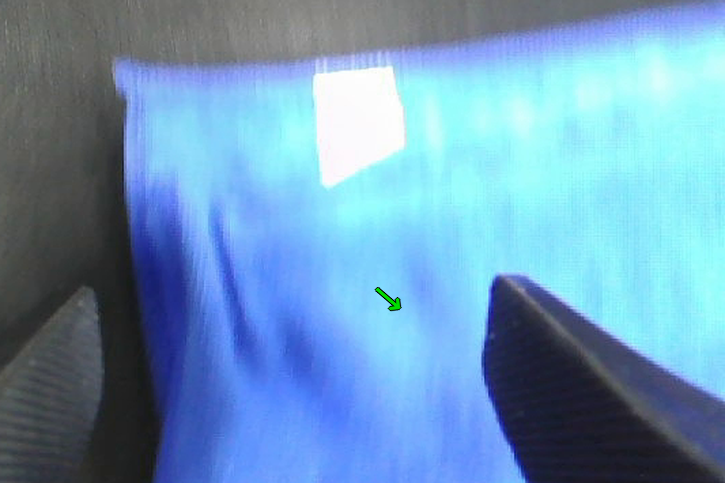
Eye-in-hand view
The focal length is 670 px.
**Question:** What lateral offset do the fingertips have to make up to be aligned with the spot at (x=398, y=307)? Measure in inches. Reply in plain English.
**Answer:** Best guess: 1.2 inches right.

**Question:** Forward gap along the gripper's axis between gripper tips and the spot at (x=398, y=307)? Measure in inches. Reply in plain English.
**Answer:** Roughly 2.1 inches.

